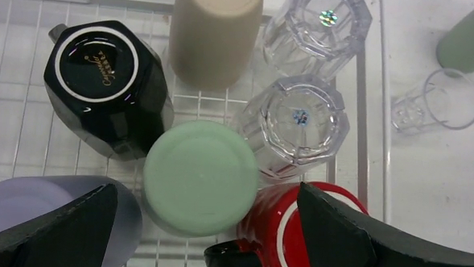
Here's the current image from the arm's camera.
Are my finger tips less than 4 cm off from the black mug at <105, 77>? Nope.
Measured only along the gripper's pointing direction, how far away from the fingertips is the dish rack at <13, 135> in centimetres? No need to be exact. About 15 cm.
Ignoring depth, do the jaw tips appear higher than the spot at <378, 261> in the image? Yep.
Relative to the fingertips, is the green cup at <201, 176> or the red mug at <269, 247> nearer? The green cup.
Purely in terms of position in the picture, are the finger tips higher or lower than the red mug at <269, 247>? Higher.
